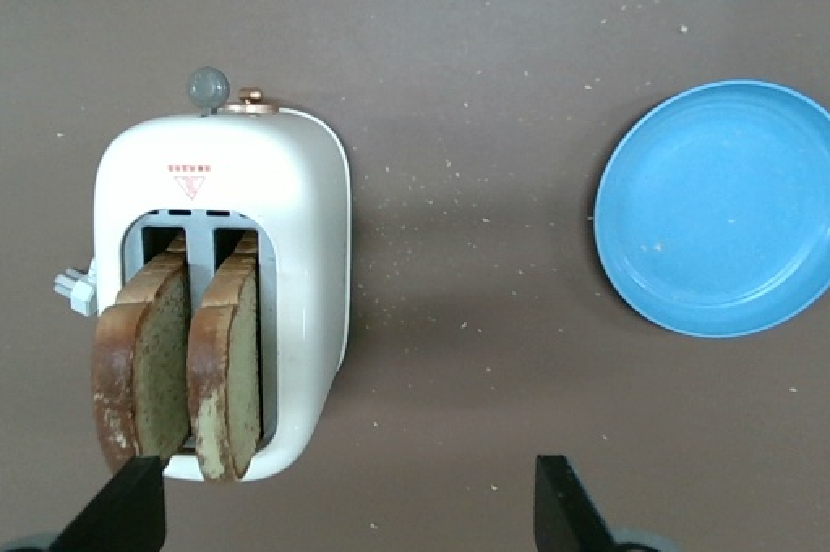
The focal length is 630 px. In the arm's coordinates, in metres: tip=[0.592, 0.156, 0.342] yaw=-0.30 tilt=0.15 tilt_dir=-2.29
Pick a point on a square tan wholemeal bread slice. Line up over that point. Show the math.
Square tan wholemeal bread slice: at (226, 322)
Spot straight below the gripper: (404, 213)
Offset right in the picture: about -0.077 m
Offset up in the picture: about -0.009 m
Picture right, in the arm's axes = (cos(yaw), sin(yaw)) = (cos(-0.30), sin(-0.30)) = (0.955, -0.296)
Picture up, in the arm's axes = (-sin(yaw), cos(yaw)) = (0.296, 0.955)
Move = offset right * picture right + offset up * picture up = -0.077 * (0.955, -0.296) + (-0.009) * (0.296, 0.955) = (-0.076, 0.014) m
New position = tip + move = (0.592, 0.156) + (-0.076, 0.014) = (0.516, 0.170) m
Length of the move = sqrt((-0.076)^2 + 0.014^2) = 0.077 m
Lined up already (within 0.02 m)? 0.077 >= 0.02, so no
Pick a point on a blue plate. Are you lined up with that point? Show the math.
Blue plate: at (730, 204)
Spot straight below the gripper: (404, 213)
Offset right in the picture: about 0.255 m
Offset up in the picture: about 0.005 m
Picture right, in the arm's axes = (cos(yaw), sin(yaw)) = (cos(-0.30), sin(-0.30)) = (0.955, -0.296)
Picture up, in the arm's axes = (-sin(yaw), cos(yaw)) = (0.296, 0.955)
Move = offset right * picture right + offset up * picture up = 0.255 * (0.955, -0.296) + 0.005 * (0.296, 0.955) = (0.245, -0.071) m
New position = tip + move = (0.592, 0.156) + (0.245, -0.071) = (0.837, 0.085) m
Length of the move = sqrt(0.245^2 + (-0.071)^2) = 0.255 m
Lined up (within 0.02 m)? 0.255 >= 0.02, so no
